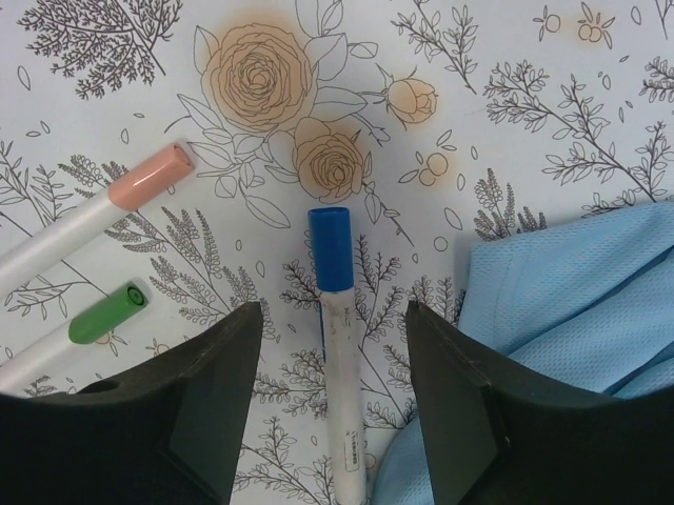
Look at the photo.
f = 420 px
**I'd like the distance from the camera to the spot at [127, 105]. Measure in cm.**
15.3 centimeters

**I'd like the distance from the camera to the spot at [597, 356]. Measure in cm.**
16.1 centimeters

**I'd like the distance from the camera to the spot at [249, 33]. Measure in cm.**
14.8 centimeters

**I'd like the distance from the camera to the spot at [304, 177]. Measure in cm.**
16.2 centimeters

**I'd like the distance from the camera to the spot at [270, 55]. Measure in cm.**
15.0 centimeters

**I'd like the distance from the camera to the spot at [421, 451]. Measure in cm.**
17.4 centimeters

